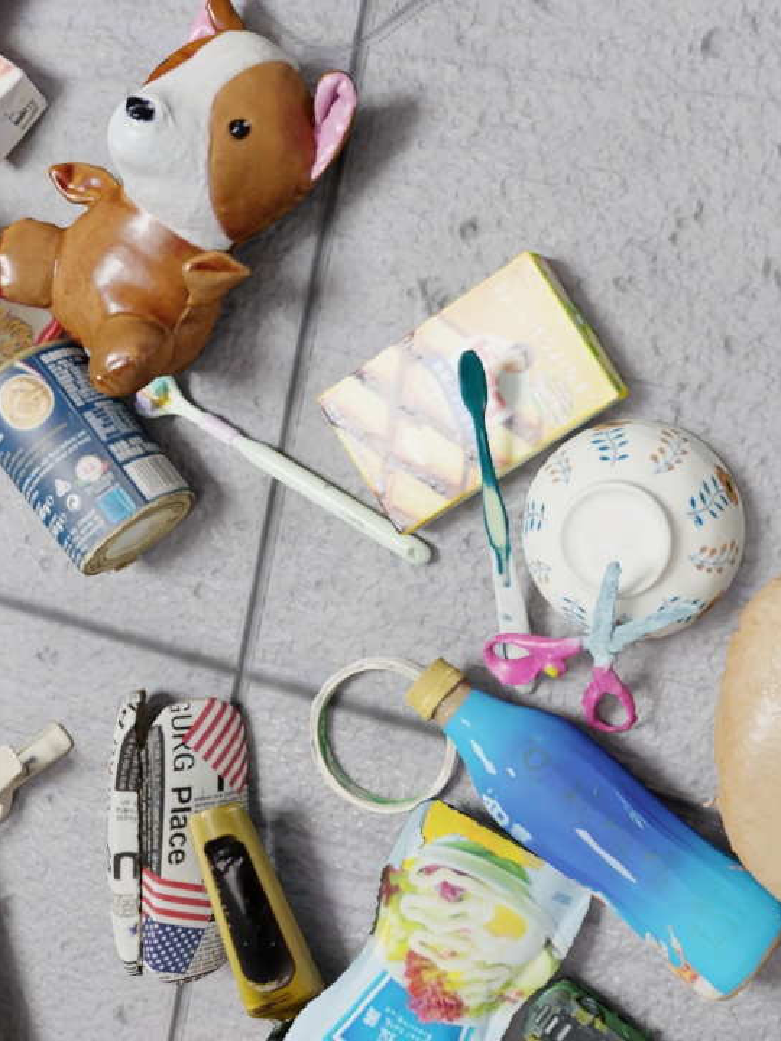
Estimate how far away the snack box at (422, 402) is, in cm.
68.5
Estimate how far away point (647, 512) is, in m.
0.624
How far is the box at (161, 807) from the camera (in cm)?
74.9
